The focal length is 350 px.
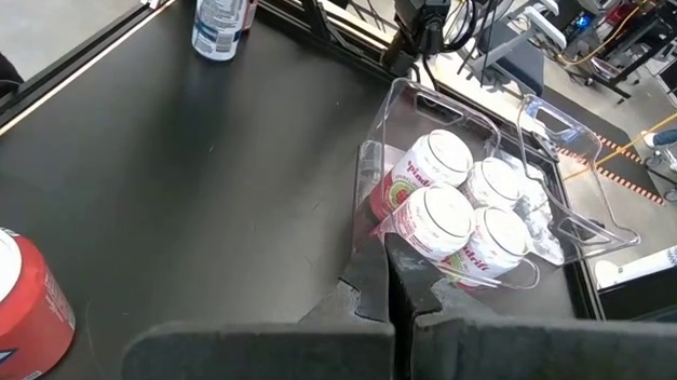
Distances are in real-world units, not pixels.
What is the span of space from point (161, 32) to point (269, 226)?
0.310m

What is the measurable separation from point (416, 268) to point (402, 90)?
40.8 centimetres

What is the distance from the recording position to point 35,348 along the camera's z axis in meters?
0.194

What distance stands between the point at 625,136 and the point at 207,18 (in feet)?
14.173

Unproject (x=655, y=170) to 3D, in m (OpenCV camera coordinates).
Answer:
(3.048, -0.192, 3.298)

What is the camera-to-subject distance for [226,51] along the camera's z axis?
463 mm

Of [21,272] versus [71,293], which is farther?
[71,293]

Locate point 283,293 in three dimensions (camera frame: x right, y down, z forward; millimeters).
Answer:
(-53, 99, 336)

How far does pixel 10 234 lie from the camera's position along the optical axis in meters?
0.169

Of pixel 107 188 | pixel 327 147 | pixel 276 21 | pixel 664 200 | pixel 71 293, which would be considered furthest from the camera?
pixel 664 200

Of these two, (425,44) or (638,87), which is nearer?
(425,44)

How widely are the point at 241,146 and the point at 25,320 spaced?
27.4 centimetres

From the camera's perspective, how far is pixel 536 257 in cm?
53.5

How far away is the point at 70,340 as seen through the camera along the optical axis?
0.243m

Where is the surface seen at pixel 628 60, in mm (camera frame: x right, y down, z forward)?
(3383, -1504, 4008)

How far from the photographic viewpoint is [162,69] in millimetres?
429

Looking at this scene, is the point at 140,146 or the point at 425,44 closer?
the point at 140,146

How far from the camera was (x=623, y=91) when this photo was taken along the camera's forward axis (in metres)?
4.137

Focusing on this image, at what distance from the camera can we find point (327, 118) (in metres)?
0.507

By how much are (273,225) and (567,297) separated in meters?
0.451

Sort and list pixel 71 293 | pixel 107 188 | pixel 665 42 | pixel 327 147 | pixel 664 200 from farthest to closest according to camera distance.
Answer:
pixel 665 42, pixel 664 200, pixel 327 147, pixel 107 188, pixel 71 293

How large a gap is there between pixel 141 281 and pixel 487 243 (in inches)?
11.92

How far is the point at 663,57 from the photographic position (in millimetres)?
4060
